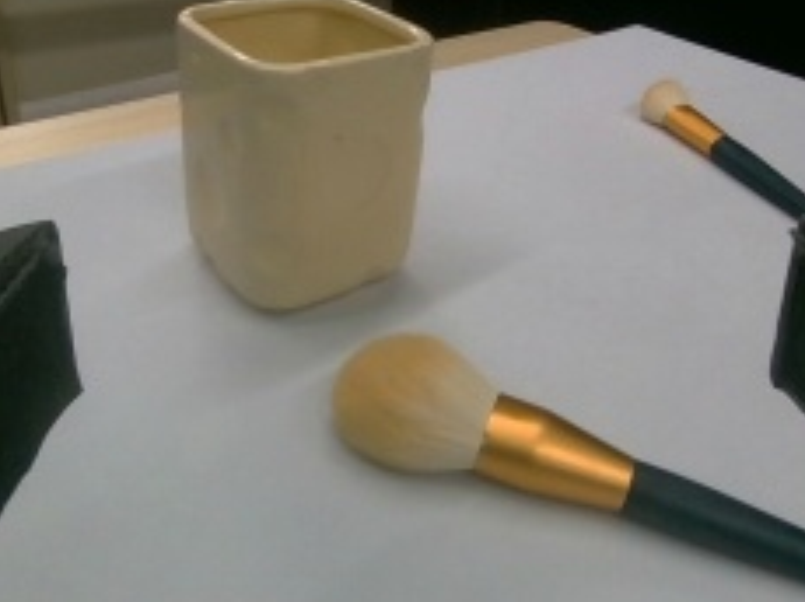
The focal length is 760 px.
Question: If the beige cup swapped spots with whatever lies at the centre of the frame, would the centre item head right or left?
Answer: Left.

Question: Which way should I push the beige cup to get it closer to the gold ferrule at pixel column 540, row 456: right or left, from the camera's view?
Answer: Right.

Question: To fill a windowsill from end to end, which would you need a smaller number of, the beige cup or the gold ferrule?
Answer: The beige cup.

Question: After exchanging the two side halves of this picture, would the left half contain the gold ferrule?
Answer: Yes.

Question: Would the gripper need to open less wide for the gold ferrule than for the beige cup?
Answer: Yes.

